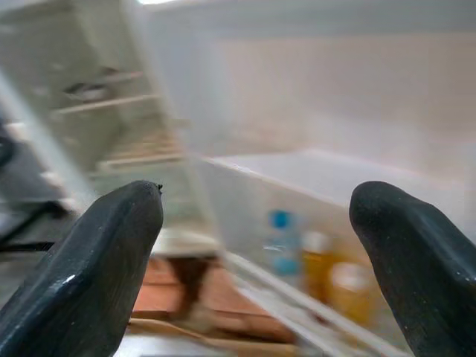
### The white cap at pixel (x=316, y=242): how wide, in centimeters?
3.1

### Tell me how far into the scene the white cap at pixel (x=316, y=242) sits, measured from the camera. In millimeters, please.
451

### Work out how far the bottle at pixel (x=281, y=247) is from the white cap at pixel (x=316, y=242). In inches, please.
2.6

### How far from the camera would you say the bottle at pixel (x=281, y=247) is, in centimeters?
49.7

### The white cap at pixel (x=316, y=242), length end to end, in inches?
1.7

